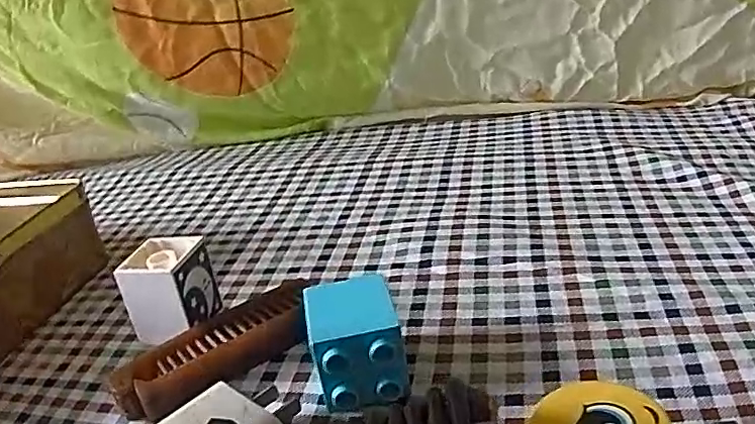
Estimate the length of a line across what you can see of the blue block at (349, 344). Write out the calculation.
True size: about 3.2 cm
Edges: (309, 353), (401, 333)
Size in pixels = sqrt((401 - 309)^2 + (353 - 333)^2) = 94 px
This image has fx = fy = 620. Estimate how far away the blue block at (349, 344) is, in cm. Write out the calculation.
Depth = focal length * true size / size in pixels = 620 * 3.2 / 94 = 21.1 cm
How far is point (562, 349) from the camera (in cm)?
23.6
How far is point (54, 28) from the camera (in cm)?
41.7
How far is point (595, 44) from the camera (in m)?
0.470
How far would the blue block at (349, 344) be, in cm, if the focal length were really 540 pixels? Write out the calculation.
Depth = focal length * true size / size in pixels = 540 * 3.2 / 94 = 18.4 cm
